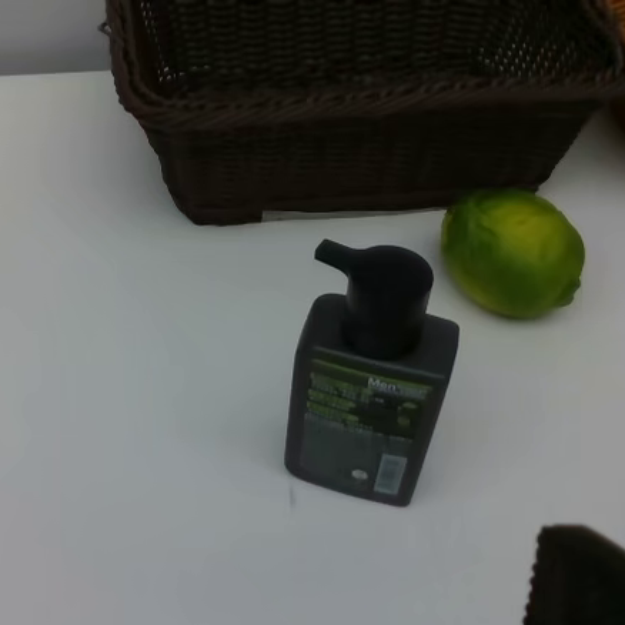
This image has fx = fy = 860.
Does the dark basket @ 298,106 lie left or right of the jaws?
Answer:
Right, as far as I can tell.
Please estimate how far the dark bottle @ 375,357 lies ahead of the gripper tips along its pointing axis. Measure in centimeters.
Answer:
Around 21.4 centimeters to go.
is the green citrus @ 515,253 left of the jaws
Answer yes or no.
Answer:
No.
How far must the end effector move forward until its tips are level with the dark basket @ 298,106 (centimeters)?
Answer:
36.8 centimeters ahead.
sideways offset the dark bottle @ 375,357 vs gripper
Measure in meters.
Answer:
0.059 meters right, more or less.
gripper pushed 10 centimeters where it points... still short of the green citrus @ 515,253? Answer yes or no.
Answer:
Yes.
